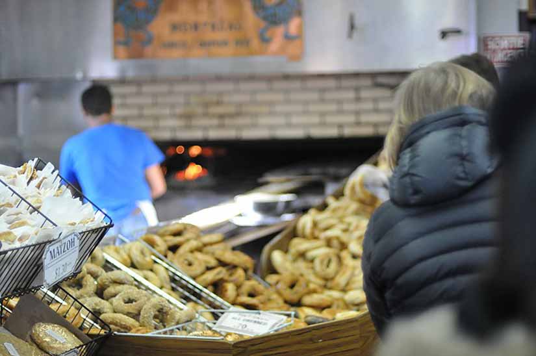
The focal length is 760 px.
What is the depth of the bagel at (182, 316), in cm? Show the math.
Endpoints: (165, 320), (195, 315)
True size ≈ 11.7 cm
Size in the image = √((195 − 165)² + (320 − 315)²) = 30 px
Distance from the camera = focal length × true size ÷ size in the image = 760 × 11.7 ÷ 30 = 296.4 cm
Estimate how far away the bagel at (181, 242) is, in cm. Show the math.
Endpoints: (165, 237), (195, 238)
True size ≈ 14.4 cm
Size in the image = √((195 − 165)² + (238 − 237)²) = 30 px
Distance from the camera = focal length × true size ÷ size in the image = 760 × 14.4 ÷ 30 = 364.8 cm
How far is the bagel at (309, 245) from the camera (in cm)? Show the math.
Endpoints: (287, 251), (326, 243)
True size ≈ 23.6 cm
Size in the image = √((326 − 287)² + (251 − 243)²) = 40 px
Distance from the camera = focal length × true size ÷ size in the image = 760 × 23.6 ÷ 40 = 448.4 cm
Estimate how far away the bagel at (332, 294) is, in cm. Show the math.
Endpoints: (323, 291), (344, 296)
True size ≈ 11.0 cm
Size in the image = √((344 − 323)² + (296 − 291)²) = 22 px
Distance from the camera = focal length × true size ÷ size in the image = 760 × 11.0 ÷ 22 = 380.0 cm
